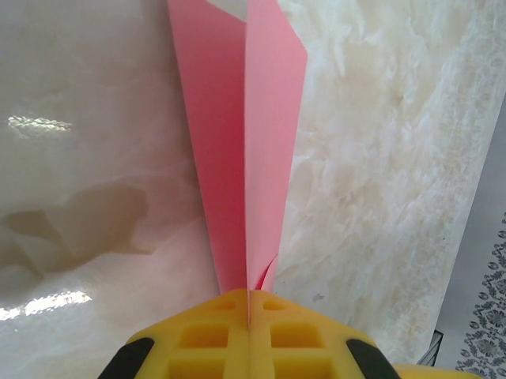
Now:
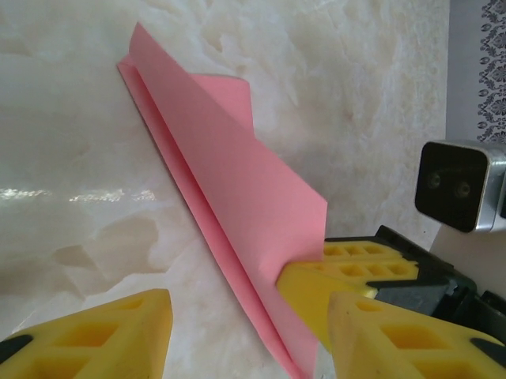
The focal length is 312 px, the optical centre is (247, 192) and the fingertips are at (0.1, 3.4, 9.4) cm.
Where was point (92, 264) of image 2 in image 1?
[57, 237]
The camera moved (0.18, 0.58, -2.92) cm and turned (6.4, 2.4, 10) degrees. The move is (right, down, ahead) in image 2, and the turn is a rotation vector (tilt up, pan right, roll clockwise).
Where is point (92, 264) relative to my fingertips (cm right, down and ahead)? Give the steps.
In image 1: (57, 237)
Lens distortion: small
Corrected for the turn = (57, 237) rotated by (-6.4, -2.4, -10) degrees = (47, 311)
Parallax in y = 311 − 264 = 47 px
Pixels from centre = 311 − 192 = 119 px
Depth = (focal length × move down − pixels from centre × move ahead) ÷ parallax = (312 × 0.58 − 119 × (-2.92)) ÷ 47 = (180.96 − (-347.48)) ÷ 47 = 528.44 ÷ 47 = 11.2 cm
Right of the camera = (x − centre x) × depth ÷ focal length = (92 − 247) × 11.2 ÷ 312 = -5.6 cm
Down from the camera = (y − centre y) × depth ÷ focal length = (264 − 192) × 11.2 ÷ 312 = 2.6 cm
From the fingertips = (right, down, depth) − fingertips = (-5.6, 2.6, 11.2) − (0.1, 3.4, 9.4) = (-5.7, -0.8, 1.8) cm
Is that point where the fingertips would close? no
